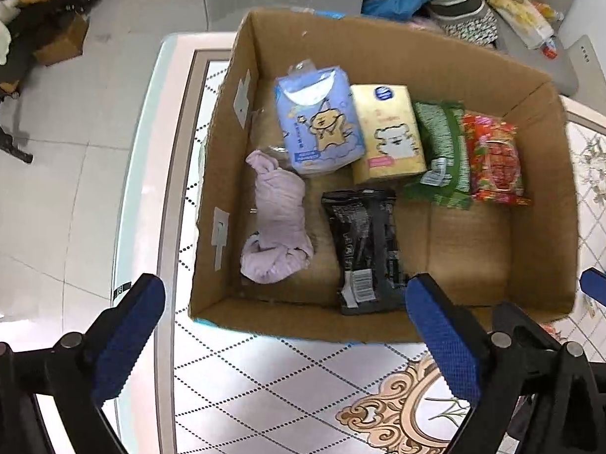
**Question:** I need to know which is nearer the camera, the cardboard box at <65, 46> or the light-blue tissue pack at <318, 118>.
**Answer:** the light-blue tissue pack

